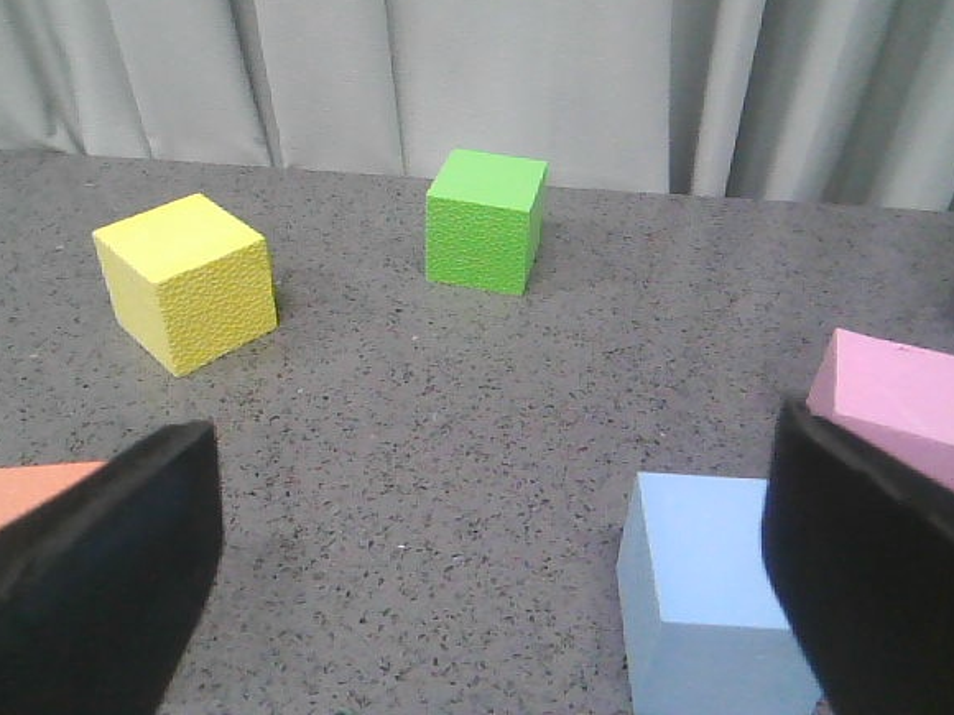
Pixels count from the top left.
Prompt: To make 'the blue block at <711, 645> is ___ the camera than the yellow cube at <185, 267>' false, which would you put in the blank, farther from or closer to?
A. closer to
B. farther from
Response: B. farther from

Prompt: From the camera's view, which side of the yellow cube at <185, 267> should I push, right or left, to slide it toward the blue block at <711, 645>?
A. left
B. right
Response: A. left

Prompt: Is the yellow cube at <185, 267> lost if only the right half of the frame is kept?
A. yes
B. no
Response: A. yes

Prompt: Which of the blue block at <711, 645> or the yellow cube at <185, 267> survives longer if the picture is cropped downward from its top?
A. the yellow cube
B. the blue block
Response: B. the blue block

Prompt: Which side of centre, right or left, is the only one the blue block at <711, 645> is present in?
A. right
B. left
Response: A. right

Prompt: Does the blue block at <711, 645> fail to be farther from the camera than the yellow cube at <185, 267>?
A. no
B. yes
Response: B. yes

